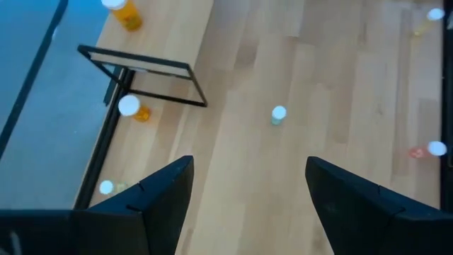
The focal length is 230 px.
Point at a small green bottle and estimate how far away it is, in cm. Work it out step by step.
Pixel: (278, 114)
Edge pixels: (278, 105), (278, 124)
Size in pixels = 124 - 105 = 19 px
Physical size ≈ 4.0 cm
Distance = focal length · physical size / size in pixels = 230 · 4.0 / 19 = 48.4 cm
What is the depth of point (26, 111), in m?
1.473
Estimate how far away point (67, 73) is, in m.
1.530
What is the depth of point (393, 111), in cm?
50.6
